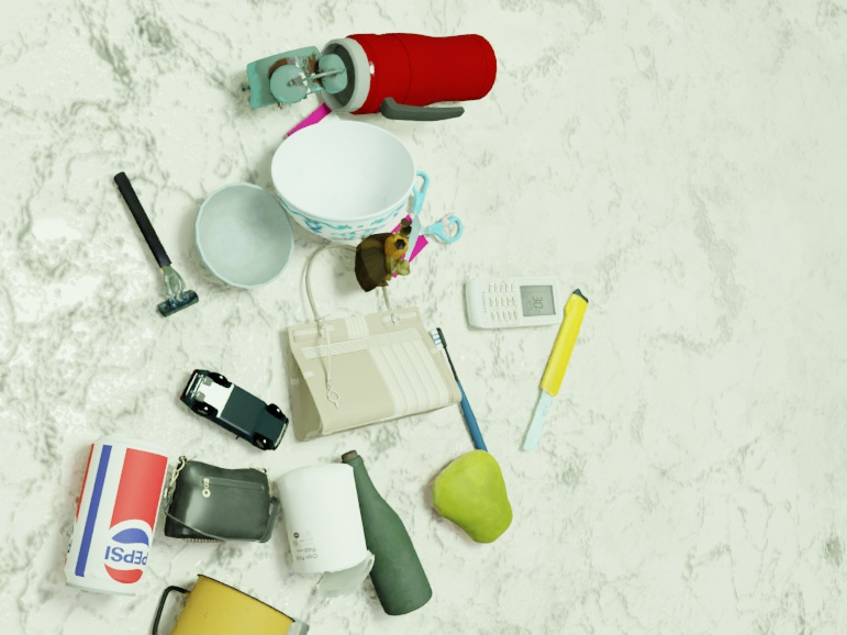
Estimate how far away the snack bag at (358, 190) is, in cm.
110.3
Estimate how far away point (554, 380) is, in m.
1.214
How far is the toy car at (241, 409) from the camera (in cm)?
98.6
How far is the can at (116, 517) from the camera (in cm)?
89.5
